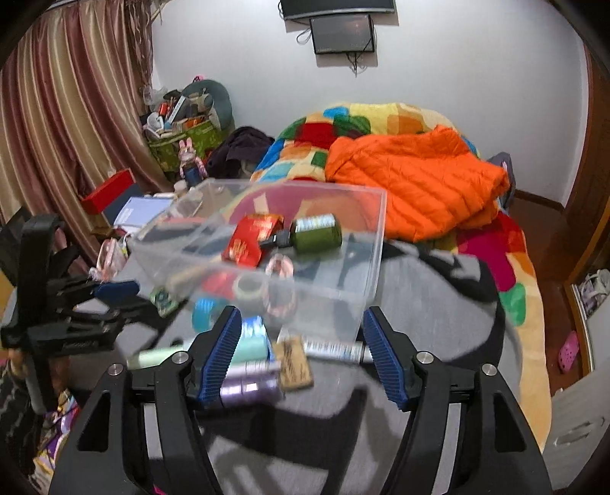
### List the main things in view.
Clear plastic bin, green bottle, red packet, tubes, orange puffy garment, colourful quilt, curtain, gripper, robot arm

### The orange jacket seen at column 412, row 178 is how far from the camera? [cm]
Roughly 44.7 cm

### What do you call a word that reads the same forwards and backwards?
A palindrome

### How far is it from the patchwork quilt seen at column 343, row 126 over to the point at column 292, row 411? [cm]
Roughly 85.9 cm

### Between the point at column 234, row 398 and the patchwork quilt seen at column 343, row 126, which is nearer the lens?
The point at column 234, row 398

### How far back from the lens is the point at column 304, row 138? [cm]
Roughly 77.4 cm

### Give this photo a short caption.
Gripper facing a clear bin in a cluttered bedroom

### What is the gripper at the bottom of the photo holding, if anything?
Nothing

